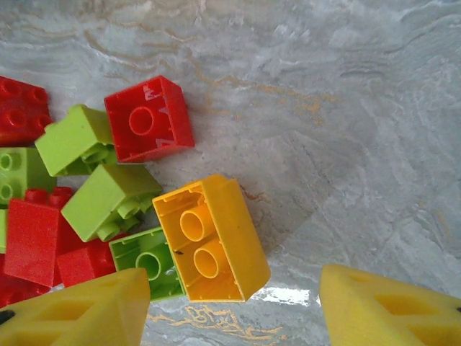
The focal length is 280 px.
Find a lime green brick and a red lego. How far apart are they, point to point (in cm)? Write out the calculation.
Lime green brick: pixel (77, 143), depth ≈ 12.5 cm
Red lego: pixel (148, 114), depth ≈ 13.0 cm
Offset across the image ≈ 3.3 cm
Depth offset = 13.0 − 12.5 = 0.5 cm
Straight-line distance = √(offset across the image² + depth offset²) = √(3.3² + 0.5²) = 3.3 cm
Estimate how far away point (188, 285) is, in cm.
12.0
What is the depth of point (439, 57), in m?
0.113
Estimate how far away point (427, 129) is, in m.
0.115
